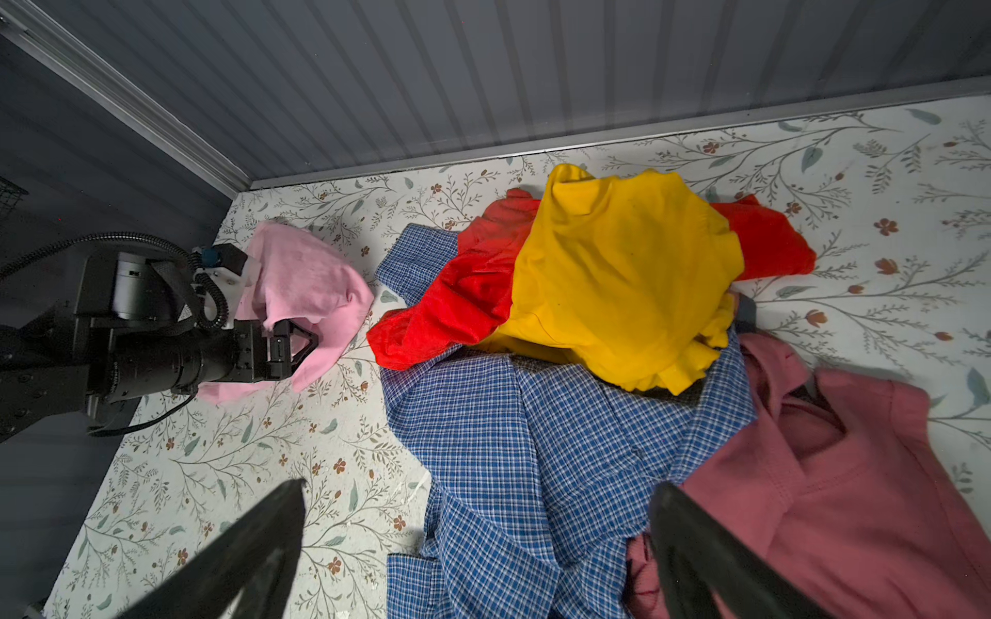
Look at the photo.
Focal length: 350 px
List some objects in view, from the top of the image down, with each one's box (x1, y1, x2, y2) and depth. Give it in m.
- yellow cloth: [479, 165, 744, 395]; 0.248 m
- red cloth: [367, 189, 539, 370]; 0.331 m
- red cloth: [711, 194, 816, 281]; 0.329 m
- blue checkered cloth: [377, 226, 756, 619]; 0.272 m

